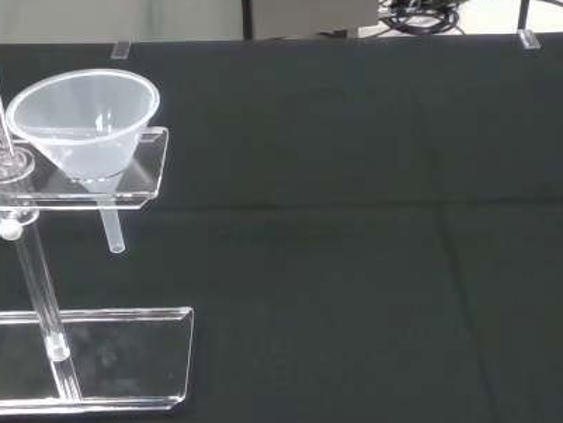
Compare point x=442, y=21 with point x=7, y=99: which one is closer to the camera?
point x=7, y=99
Compute the norm of the vector from point x=471, y=76 to point x=435, y=25. In m, please.
1.242
Where in the image do you see the funnel, and how far from the camera (in m)? Not visible? Then just say "absent".
x=84, y=124, 0.546 metres
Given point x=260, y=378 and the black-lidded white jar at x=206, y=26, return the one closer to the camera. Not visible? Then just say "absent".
absent
